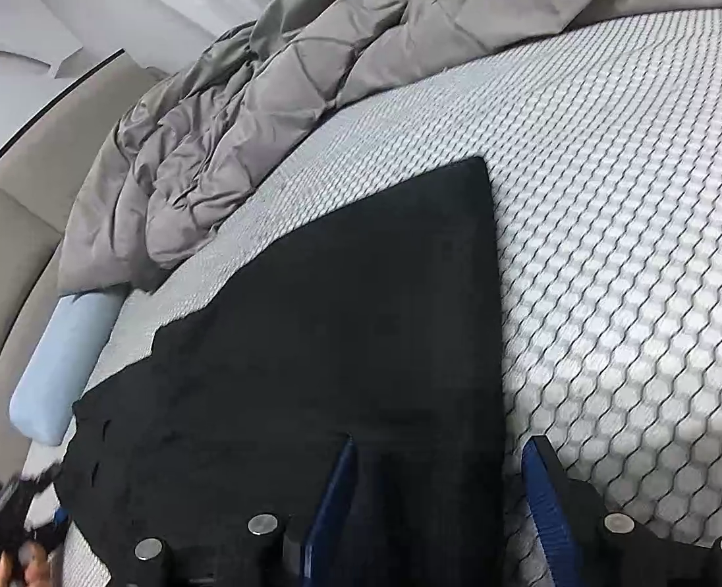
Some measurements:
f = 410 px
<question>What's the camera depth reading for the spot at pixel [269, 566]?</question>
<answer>approx. 6.6 centimeters</answer>
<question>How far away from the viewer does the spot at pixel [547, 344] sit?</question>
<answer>approx. 13.9 centimeters</answer>
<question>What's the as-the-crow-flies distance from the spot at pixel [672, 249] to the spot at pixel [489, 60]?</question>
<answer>approx. 34.3 centimeters</answer>
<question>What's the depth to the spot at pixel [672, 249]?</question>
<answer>approx. 12.5 centimeters</answer>
